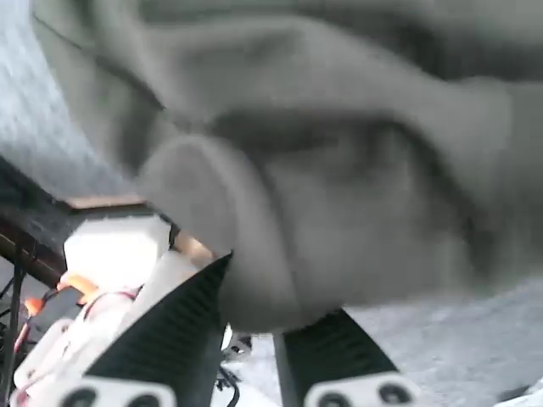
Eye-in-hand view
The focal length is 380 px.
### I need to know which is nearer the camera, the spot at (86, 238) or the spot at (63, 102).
Going with the spot at (63, 102).

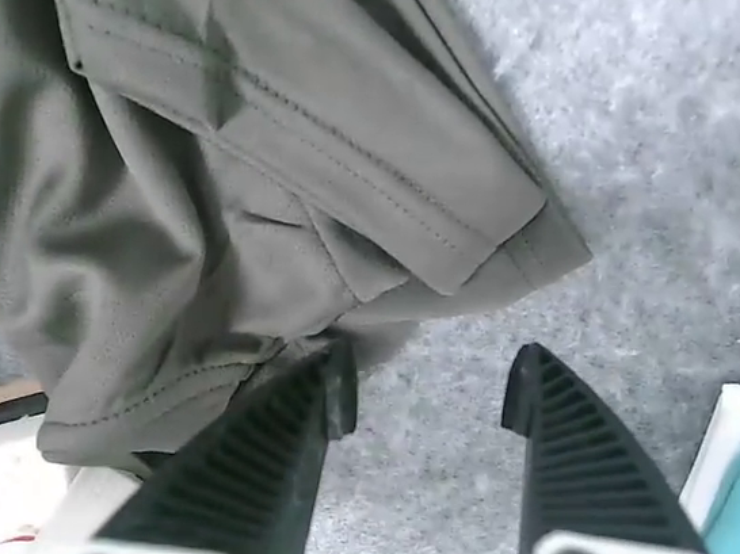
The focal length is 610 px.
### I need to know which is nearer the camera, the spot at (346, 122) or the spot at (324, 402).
Going with the spot at (324, 402).

